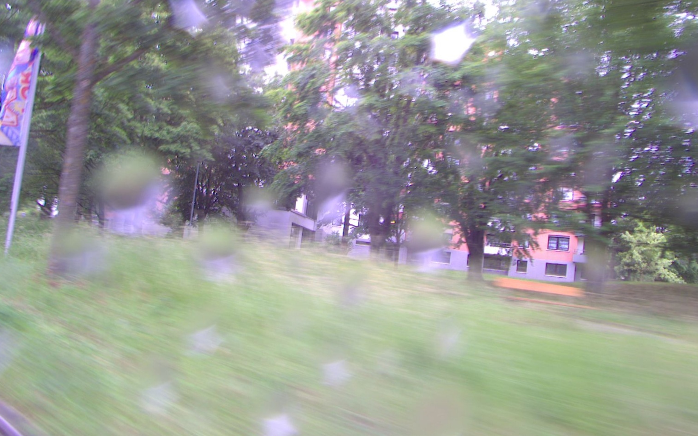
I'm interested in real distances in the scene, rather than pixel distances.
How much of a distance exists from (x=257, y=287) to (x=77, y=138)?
4.31m

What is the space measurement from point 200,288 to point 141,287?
135cm

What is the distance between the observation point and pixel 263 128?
381 inches

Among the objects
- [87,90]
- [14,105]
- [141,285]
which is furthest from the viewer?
[14,105]

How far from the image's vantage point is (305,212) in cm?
4780

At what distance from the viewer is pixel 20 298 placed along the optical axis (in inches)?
260

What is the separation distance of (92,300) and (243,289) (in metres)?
2.26

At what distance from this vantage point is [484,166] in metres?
21.8

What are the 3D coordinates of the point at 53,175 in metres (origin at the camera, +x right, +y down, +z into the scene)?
(-15.19, -2.05, 23.89)

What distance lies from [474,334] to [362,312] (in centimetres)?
145

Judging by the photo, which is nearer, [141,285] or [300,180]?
[141,285]

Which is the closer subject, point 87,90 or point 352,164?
point 87,90

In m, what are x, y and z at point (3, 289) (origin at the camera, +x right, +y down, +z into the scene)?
(-5.29, 1.07, 7.02)

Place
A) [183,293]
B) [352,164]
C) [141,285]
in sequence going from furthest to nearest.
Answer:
[352,164], [141,285], [183,293]

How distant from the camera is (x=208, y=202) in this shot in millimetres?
36825

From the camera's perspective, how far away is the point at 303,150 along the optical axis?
798 inches

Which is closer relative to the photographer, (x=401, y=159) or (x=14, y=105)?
(x=14, y=105)

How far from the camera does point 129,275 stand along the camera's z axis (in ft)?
26.4

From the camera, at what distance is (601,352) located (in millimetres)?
4024

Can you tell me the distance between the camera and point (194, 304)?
22.7 ft

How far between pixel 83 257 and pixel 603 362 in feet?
26.9

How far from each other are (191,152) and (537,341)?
19887mm

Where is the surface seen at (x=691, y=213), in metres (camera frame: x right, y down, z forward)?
(11.95, -0.14, 15.60)
